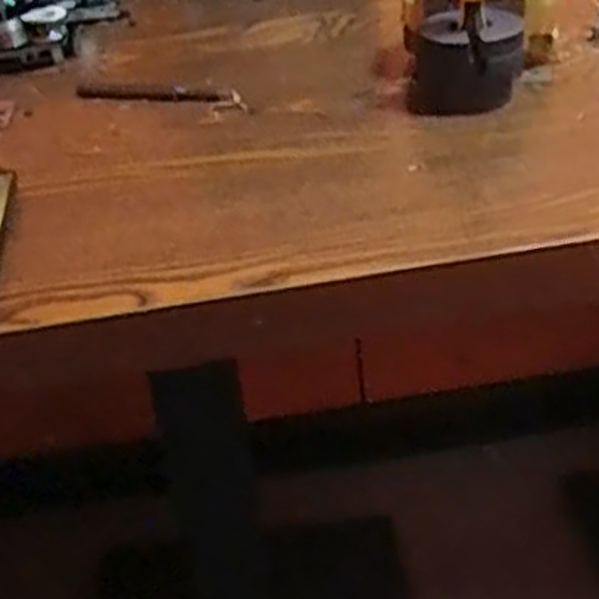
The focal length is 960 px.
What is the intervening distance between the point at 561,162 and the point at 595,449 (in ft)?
2.979

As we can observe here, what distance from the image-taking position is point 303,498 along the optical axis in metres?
1.398

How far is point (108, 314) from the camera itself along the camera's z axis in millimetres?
483

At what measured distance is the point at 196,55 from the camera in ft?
2.442

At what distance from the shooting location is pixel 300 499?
1.399 m

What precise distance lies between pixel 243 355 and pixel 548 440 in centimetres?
45.8

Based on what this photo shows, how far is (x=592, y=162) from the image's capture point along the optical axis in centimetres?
54.9

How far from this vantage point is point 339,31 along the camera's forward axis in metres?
0.782

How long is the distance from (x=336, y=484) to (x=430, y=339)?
25.3 centimetres

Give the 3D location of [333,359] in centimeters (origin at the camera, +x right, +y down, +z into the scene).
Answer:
(4.7, 8.4, 133.8)

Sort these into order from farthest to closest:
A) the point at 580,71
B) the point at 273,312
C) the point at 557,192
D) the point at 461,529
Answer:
1. the point at 461,529
2. the point at 273,312
3. the point at 580,71
4. the point at 557,192

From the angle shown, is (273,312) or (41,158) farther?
(273,312)

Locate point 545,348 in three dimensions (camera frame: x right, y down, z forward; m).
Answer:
(0.365, 0.072, 1.444)

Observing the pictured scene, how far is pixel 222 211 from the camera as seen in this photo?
0.545m

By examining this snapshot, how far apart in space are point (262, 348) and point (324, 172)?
73.8cm

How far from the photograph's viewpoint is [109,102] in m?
0.684

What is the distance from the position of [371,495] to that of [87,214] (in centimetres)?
94.4

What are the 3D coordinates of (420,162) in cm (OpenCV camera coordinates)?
(7.1, -8.1, 57.1)

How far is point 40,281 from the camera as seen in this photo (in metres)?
0.501

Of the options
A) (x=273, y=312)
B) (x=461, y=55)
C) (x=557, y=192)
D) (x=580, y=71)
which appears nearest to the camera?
(x=557, y=192)

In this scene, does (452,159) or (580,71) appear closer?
(452,159)

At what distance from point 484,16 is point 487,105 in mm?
54
